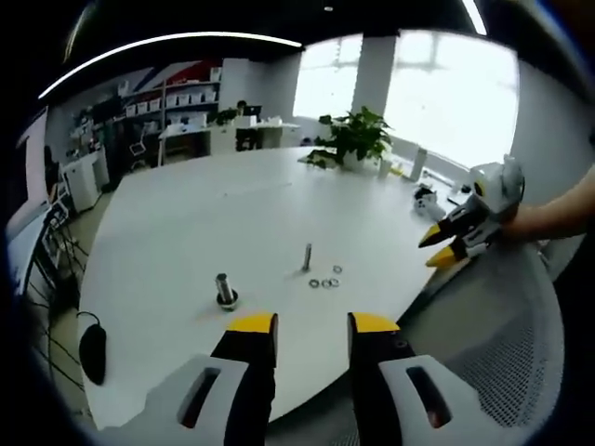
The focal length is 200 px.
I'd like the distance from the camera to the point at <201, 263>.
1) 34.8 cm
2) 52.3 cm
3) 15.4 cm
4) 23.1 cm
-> 1) 34.8 cm
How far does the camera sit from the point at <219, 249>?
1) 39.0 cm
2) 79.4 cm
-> 1) 39.0 cm
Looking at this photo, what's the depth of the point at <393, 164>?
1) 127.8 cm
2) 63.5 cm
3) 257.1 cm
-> 1) 127.8 cm
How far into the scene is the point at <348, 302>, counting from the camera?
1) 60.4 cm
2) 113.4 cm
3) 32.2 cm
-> 3) 32.2 cm
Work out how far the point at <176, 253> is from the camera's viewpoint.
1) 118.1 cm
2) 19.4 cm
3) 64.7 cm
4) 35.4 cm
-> 4) 35.4 cm
